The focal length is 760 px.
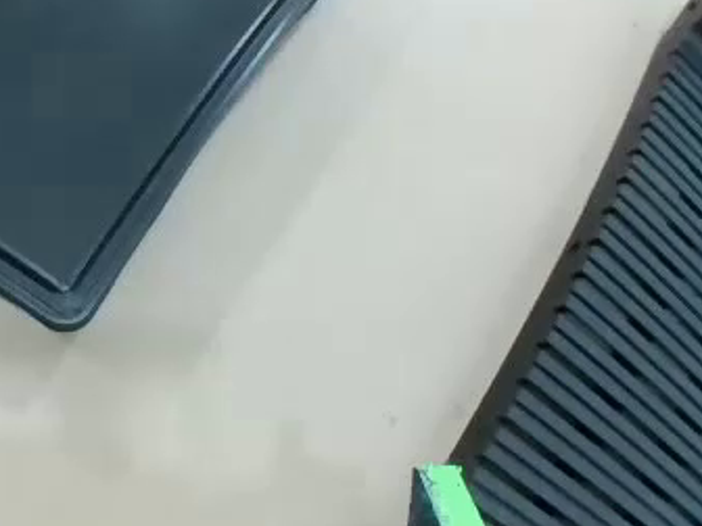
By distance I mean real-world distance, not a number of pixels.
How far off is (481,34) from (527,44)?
0.02 metres

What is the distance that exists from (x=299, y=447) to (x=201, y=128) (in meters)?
0.11

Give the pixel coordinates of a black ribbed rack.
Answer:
(692,351)

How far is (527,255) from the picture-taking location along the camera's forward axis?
0.968 ft

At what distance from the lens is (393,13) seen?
295 millimetres

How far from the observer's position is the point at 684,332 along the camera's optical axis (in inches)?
11.50

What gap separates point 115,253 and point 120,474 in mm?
74

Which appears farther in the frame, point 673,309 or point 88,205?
point 673,309

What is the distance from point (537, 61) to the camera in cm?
31.6

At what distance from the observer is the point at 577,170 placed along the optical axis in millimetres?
312

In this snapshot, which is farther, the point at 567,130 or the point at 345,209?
the point at 567,130

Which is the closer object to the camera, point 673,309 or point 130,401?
point 130,401

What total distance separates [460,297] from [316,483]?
0.09m

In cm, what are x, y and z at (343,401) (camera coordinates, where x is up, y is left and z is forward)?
(-4.8, 0.2, 25.9)

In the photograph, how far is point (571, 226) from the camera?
30.5 centimetres

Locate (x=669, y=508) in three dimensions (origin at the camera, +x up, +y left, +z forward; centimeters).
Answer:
(-9.5, -13.1, 27.7)

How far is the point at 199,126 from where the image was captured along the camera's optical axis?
23.1 centimetres

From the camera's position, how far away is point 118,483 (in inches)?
9.00
